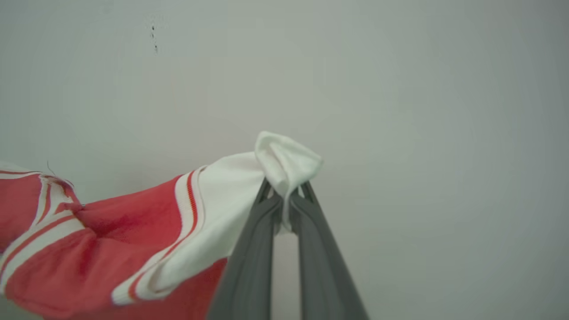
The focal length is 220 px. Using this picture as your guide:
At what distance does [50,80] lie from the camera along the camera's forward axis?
409 mm

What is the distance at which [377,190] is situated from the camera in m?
0.327

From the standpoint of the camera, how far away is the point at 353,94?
0.982 ft

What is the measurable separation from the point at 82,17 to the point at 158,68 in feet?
0.622

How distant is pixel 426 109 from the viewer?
0.285 meters

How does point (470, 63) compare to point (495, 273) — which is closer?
point (470, 63)

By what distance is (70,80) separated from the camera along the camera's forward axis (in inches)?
15.65

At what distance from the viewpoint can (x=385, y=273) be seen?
36.2 centimetres

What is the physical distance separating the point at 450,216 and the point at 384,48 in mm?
260

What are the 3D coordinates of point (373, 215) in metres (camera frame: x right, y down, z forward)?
(0.143, 0.090, 0.339)

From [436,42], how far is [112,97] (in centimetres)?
52.0

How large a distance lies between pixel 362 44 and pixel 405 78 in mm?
72

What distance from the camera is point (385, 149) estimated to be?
1.014 feet

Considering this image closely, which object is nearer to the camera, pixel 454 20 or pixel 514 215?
pixel 454 20

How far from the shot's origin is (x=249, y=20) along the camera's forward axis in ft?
0.999

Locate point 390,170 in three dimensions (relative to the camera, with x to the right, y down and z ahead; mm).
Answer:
(157, 18, 315)

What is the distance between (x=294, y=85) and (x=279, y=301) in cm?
41.9

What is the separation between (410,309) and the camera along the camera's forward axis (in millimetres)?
373

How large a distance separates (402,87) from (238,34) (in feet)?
0.788

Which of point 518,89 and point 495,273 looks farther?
point 495,273

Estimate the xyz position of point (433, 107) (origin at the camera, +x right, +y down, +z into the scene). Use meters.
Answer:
(0.200, -0.067, 0.283)
